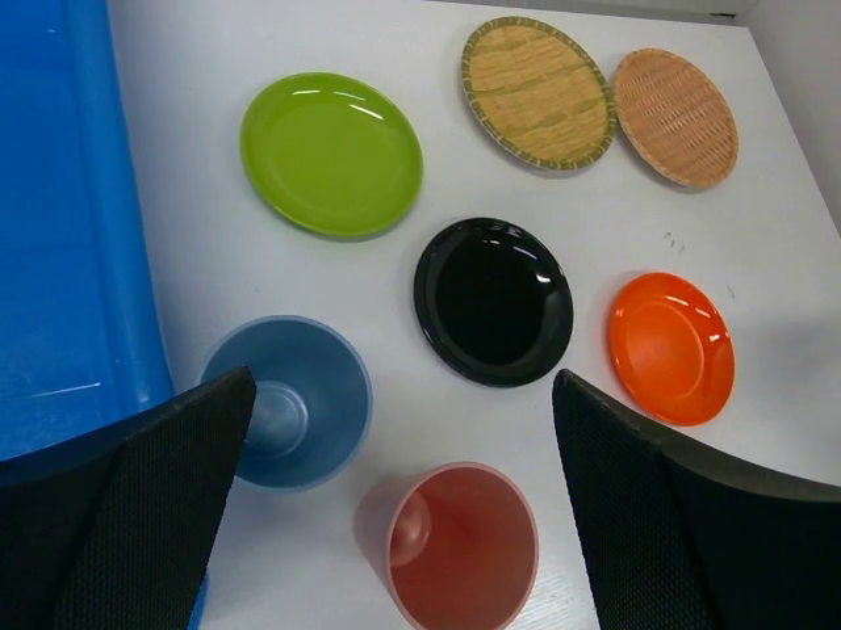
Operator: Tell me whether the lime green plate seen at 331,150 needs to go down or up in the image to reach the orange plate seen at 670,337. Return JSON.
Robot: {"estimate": "down"}
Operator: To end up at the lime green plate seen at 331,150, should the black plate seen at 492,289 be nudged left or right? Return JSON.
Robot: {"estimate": "left"}
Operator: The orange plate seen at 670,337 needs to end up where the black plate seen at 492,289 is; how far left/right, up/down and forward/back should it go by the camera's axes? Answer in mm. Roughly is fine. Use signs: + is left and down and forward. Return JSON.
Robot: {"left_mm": 187, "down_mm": -45, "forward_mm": -61}
